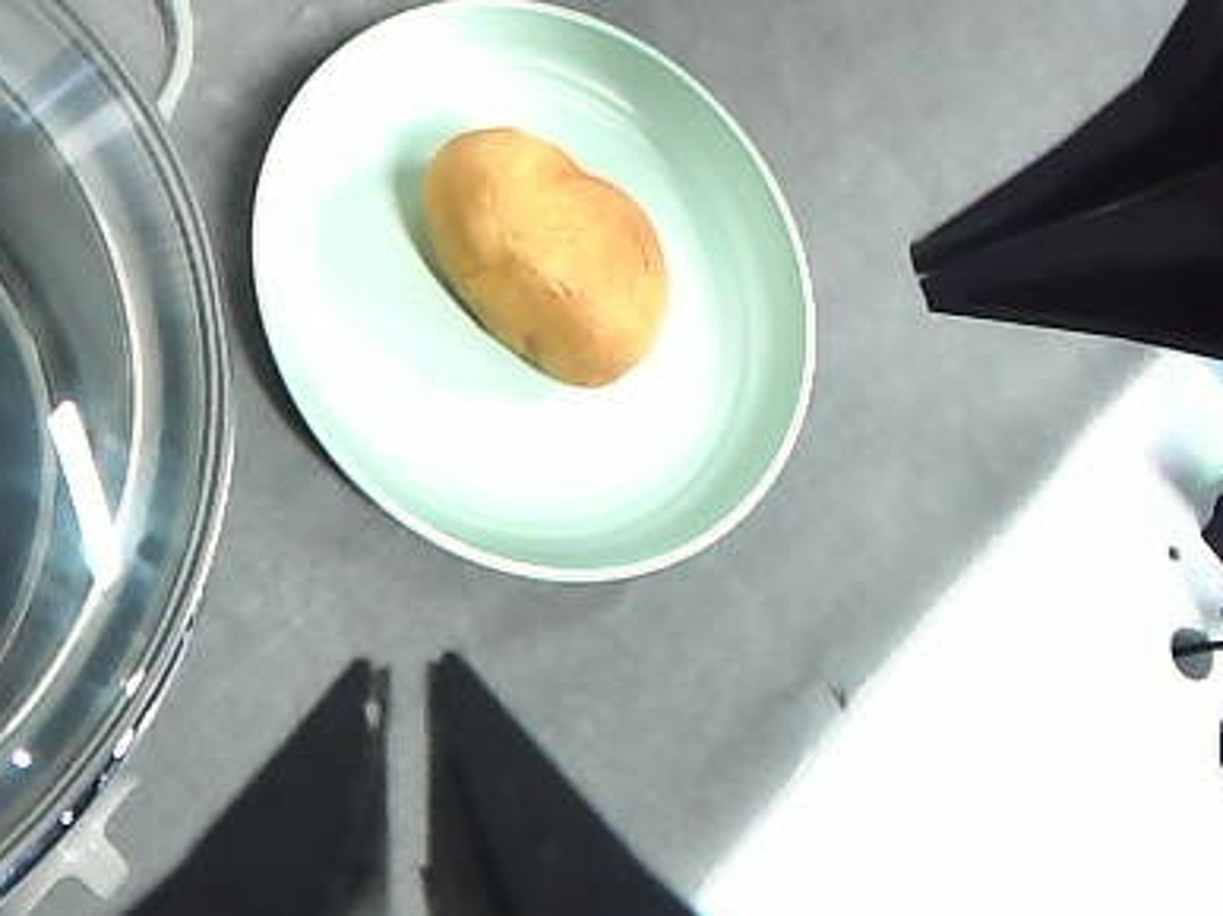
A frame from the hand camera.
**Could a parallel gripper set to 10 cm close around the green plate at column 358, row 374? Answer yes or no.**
No.

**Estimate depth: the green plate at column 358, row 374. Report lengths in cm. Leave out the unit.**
46.7

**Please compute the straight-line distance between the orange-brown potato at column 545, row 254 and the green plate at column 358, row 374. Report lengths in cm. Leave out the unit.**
7.3

